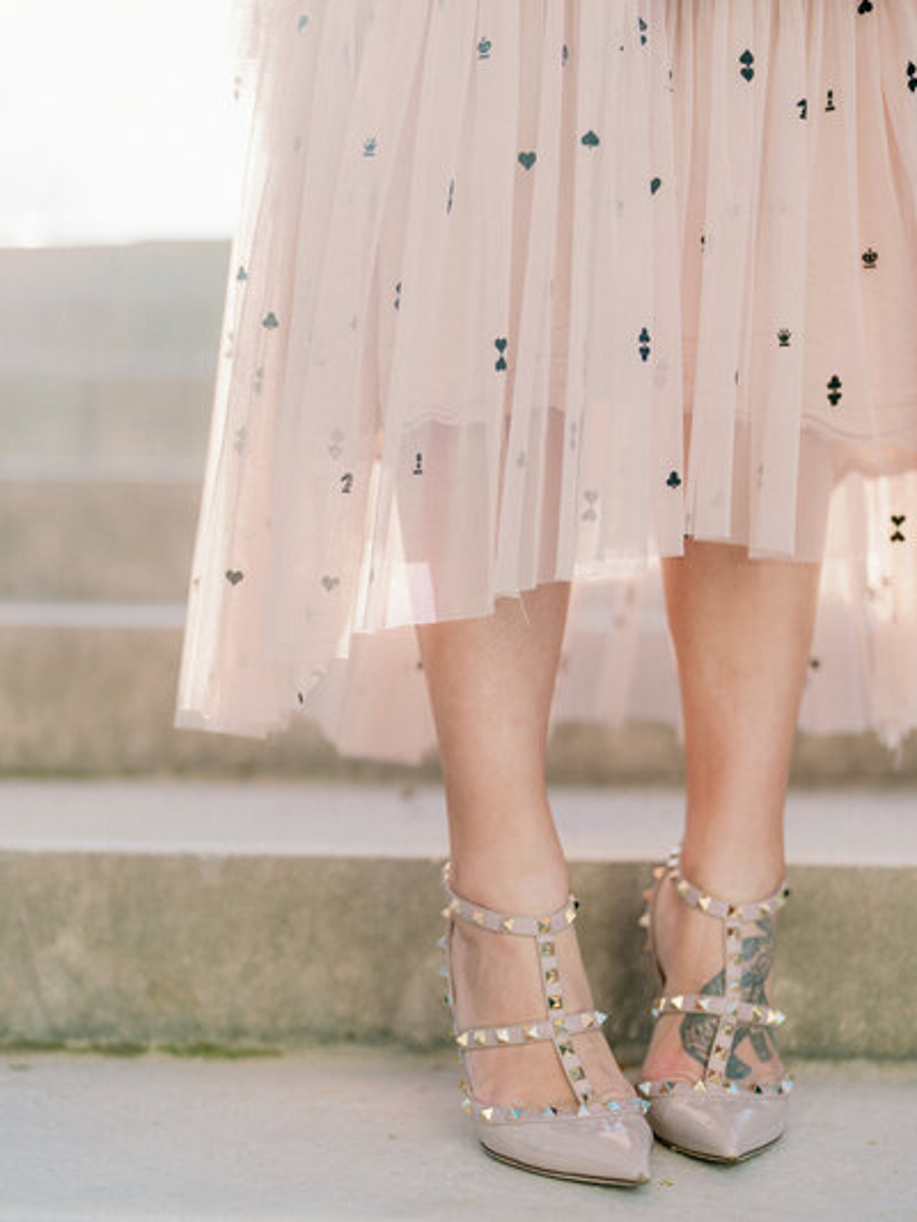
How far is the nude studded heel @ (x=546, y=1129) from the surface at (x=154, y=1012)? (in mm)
301 mm
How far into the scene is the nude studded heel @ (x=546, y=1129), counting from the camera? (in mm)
1088 mm
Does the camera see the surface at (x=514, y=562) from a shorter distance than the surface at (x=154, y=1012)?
Yes
